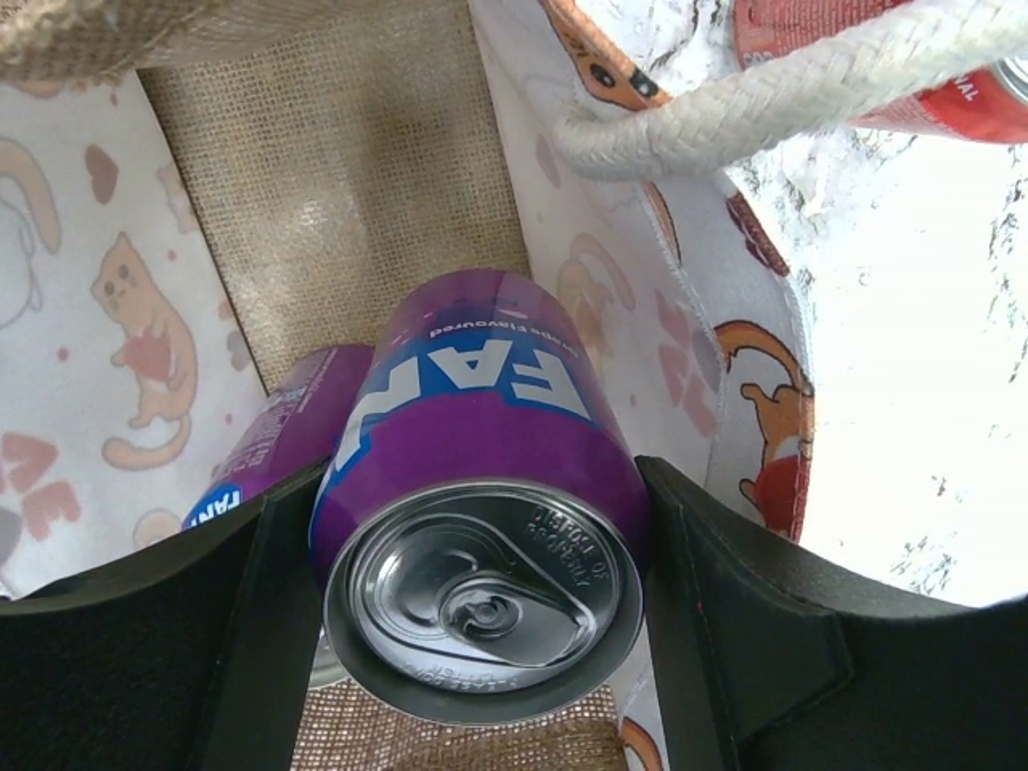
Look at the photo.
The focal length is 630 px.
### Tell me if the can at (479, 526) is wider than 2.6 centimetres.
yes

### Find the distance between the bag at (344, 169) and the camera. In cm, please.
22.2 centimetres

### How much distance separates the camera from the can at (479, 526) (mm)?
101 millimetres

